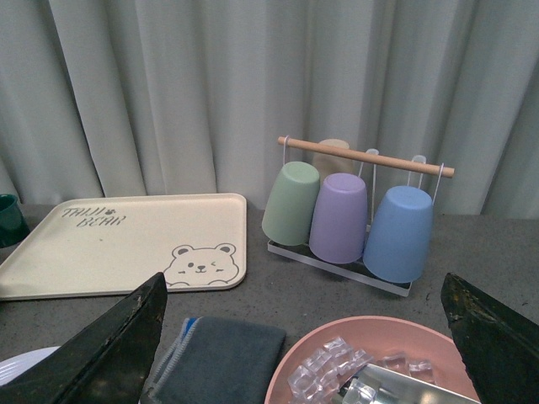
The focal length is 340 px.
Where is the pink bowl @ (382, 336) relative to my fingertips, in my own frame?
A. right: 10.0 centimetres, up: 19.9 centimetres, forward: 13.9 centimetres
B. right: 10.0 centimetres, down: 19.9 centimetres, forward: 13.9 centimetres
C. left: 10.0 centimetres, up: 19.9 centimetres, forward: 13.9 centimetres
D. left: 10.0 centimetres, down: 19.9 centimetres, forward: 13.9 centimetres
B. right: 10.0 centimetres, down: 19.9 centimetres, forward: 13.9 centimetres
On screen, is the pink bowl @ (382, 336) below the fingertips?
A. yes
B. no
A. yes
